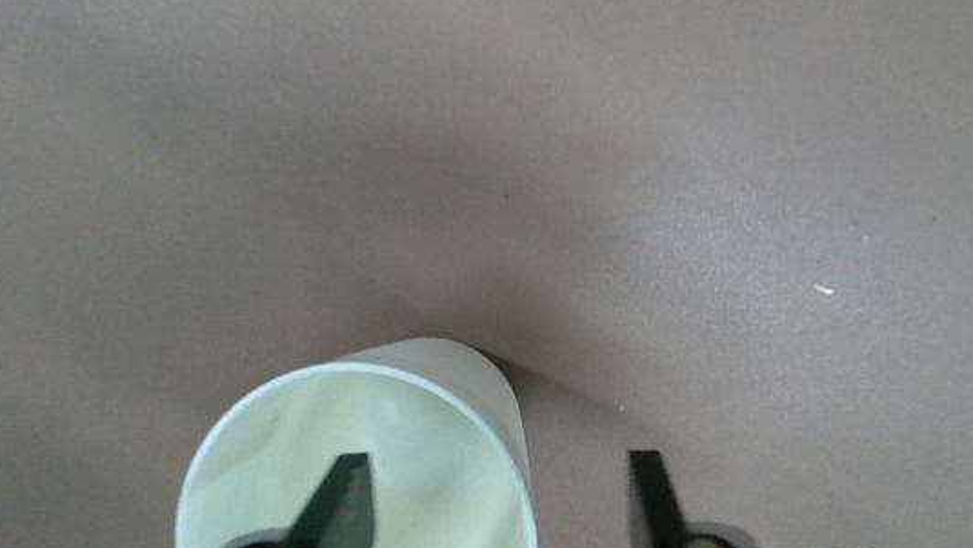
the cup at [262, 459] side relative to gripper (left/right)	left
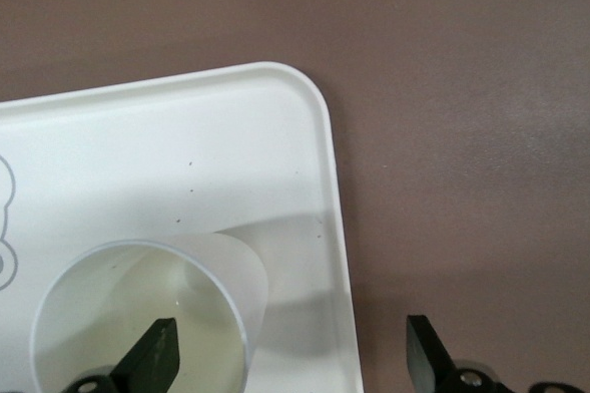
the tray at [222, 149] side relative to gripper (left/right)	left
